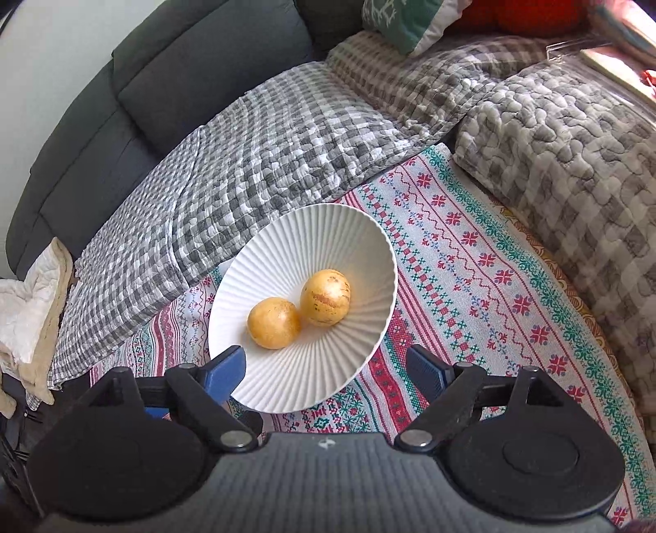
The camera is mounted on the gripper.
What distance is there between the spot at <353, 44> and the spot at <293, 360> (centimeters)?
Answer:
About 65.8 cm, straight-line.
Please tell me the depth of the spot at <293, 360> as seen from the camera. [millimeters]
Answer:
I'd estimate 275 mm.
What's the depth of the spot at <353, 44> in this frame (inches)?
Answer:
It's about 21.0 in away.
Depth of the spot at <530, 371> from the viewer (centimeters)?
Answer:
Roughly 7.9 cm.
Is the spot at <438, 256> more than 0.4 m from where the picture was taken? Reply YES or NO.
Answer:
NO.
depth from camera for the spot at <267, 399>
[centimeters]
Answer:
I'd say 24.4 cm.
